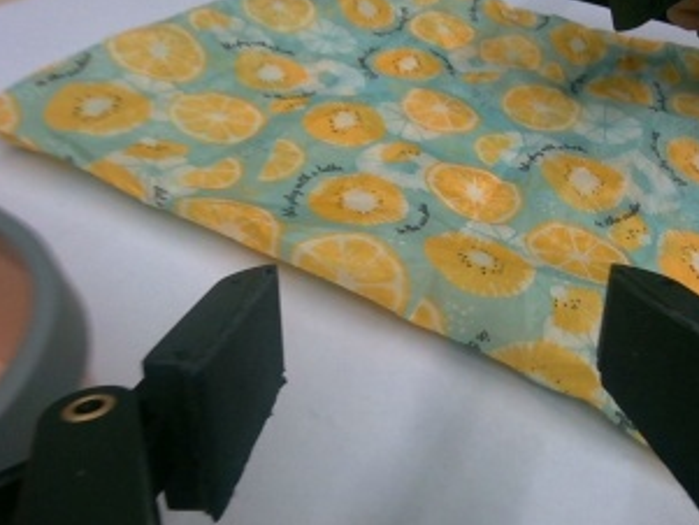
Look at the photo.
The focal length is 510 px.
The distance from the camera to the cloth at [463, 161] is 27.8 cm.
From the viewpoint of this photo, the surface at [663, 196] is 26.5 cm away.
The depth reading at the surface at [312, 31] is 36.6 cm.
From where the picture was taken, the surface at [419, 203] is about 24.0 cm away.
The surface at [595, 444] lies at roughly 17.2 cm from the camera.
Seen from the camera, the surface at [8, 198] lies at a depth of 24.7 cm.
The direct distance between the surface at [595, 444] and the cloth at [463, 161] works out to 16.3 cm.
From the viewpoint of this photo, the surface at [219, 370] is 7.3 cm away.
